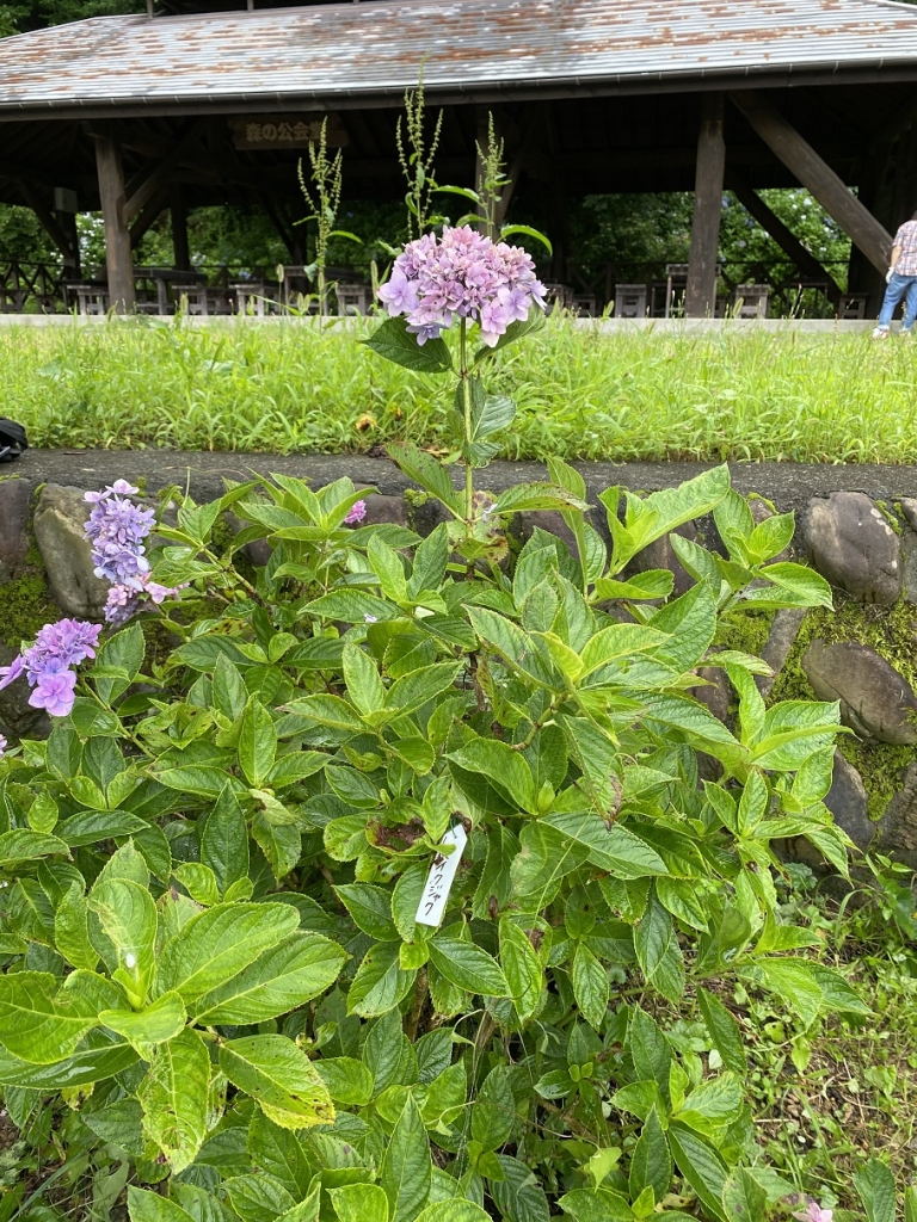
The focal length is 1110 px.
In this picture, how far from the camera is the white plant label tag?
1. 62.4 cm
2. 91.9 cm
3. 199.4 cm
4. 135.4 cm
2.
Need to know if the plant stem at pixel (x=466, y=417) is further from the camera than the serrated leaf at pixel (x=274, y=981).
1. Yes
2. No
1.
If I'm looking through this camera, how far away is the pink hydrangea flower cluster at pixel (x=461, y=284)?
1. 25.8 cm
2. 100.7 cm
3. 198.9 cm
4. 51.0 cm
2.
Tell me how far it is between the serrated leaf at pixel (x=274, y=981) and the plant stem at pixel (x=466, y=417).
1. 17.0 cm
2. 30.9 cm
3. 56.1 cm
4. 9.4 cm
3.
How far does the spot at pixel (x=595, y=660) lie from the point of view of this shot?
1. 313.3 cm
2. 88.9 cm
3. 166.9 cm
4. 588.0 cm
2.
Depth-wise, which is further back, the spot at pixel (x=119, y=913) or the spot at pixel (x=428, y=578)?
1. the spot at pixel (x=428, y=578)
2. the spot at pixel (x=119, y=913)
1.
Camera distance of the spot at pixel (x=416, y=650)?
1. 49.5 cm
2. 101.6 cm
2.
